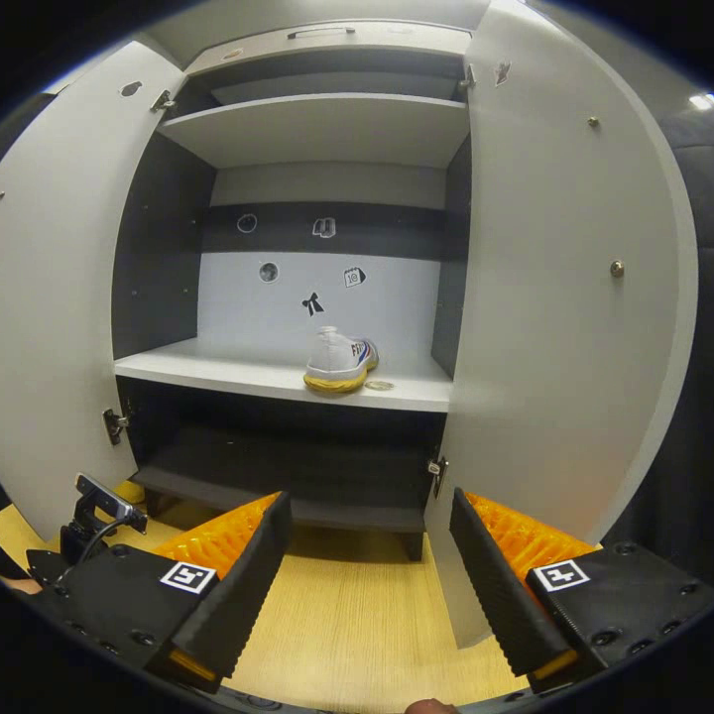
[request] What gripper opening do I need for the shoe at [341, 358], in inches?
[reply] Somewhere near 2.6 inches.
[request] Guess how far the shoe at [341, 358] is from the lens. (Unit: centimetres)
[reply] Somewhere near 32.5 centimetres.
